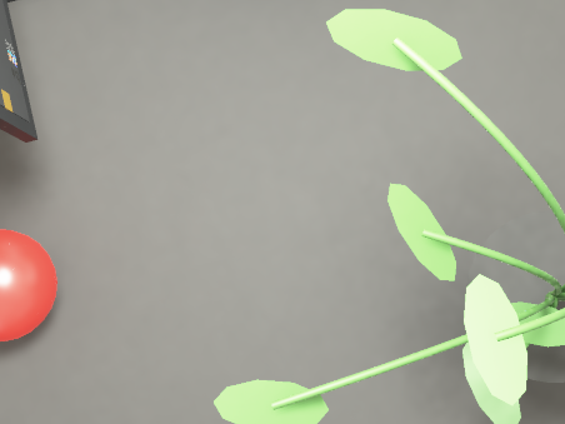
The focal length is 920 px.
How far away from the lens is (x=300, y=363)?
0.71 metres

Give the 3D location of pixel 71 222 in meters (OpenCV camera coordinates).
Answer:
(-0.165, 0.008, 0.733)

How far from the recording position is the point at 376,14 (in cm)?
36.9

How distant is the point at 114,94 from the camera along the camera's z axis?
0.74m

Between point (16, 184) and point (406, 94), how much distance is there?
317 millimetres

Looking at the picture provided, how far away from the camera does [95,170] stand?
73.6 cm

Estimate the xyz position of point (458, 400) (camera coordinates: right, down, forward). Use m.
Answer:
(0.133, 0.142, 0.698)

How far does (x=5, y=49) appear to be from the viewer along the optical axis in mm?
574

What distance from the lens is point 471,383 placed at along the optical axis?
1.773 feet

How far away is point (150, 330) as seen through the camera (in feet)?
2.36

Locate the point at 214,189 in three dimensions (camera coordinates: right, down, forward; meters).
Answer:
(-0.053, -0.018, 0.728)

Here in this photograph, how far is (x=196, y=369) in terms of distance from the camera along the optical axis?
28.09 inches

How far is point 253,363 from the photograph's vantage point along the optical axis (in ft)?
2.33
